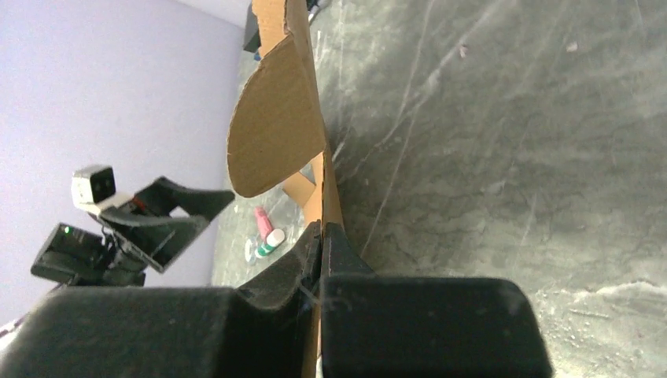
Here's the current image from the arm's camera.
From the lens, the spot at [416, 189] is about 27cm away.
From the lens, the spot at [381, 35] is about 34cm away.
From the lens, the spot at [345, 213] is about 36cm away.
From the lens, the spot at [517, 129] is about 20cm away.
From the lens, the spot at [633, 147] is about 15cm away.
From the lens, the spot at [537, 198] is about 19cm away.
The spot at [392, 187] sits 30cm from the camera.
